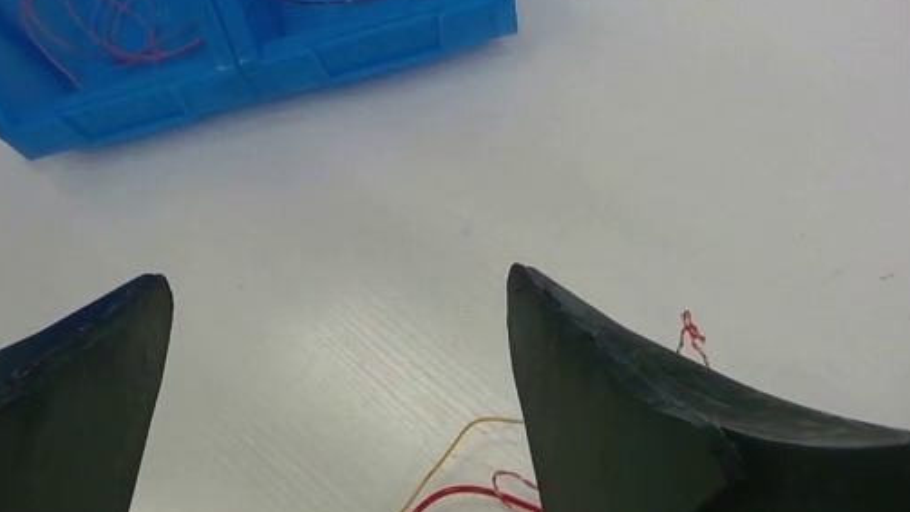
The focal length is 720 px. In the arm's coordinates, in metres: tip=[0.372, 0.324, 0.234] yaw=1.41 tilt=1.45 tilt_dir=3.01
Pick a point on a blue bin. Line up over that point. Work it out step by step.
Blue bin: pixel (114, 8)
Spot straight below the gripper: (458, 478)
Offset right in the image ≈ -0.217 m
Offset up in the image ≈ 0.325 m
Image right, in the arm's axes = (cos(yaw), sin(yaw)) = (cos(1.41), sin(1.41)) = (0.160, 0.987)
Image up, in the arm's axes = (-sin(yaw), cos(yaw)) = (-0.987, 0.160)
Move = offset right × image right + offset up × image up = -0.217 × (0.160, 0.987) + 0.325 × (-0.987, 0.160) = (-0.355, -0.162) m
New position = tip + move = (0.372, 0.324) + (-0.355, -0.162) = (0.017, 0.162) m
Length of the move = √((-0.355)² + (-0.162)²) = 0.390 m
Lined up before the move (within 0.02 m)? 0.390 ≥ 0.02, so no
